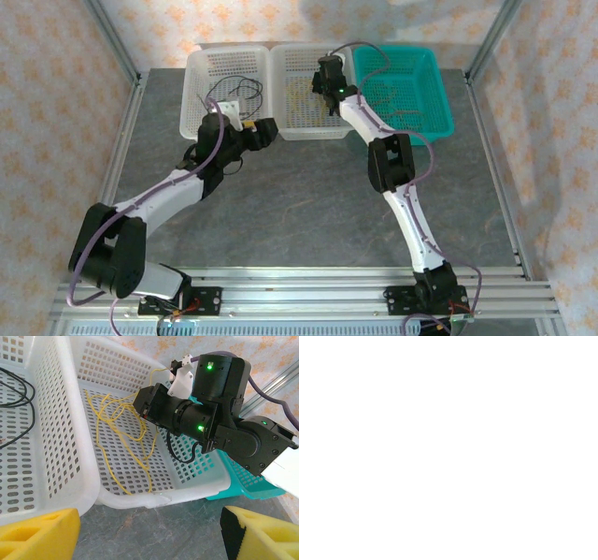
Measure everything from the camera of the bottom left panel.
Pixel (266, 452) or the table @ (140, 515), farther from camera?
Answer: table @ (140, 515)
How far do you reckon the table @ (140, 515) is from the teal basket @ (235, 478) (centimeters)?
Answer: 18.2
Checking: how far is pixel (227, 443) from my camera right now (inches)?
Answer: 9.5
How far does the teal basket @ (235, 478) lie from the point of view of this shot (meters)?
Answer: 0.330
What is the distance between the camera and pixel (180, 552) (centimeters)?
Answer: 31.1
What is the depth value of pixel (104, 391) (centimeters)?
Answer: 44.0
